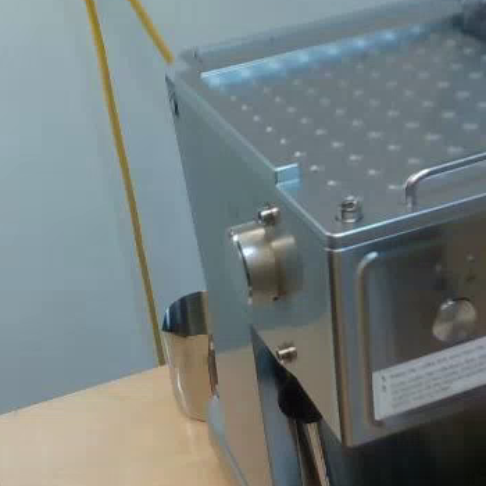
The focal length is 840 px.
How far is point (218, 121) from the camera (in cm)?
40.9
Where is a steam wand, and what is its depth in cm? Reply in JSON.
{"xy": [317, 454], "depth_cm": 48.3}
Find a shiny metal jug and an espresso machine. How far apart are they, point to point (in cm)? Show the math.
Shiny metal jug: at (188, 356), depth ≈ 71.4 cm
Espresso machine: at (440, 257), depth ≈ 31.2 cm
Offset in the image plane ≈ 12.3 cm
Depth offset = 71.4 - 31.2 = 40.2 cm
Distance = √(offset in the image plane² + depth offset²) = √(12.3² + 40.2²) = 42.0 cm
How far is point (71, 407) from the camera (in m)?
0.783
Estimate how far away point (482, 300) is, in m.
0.329
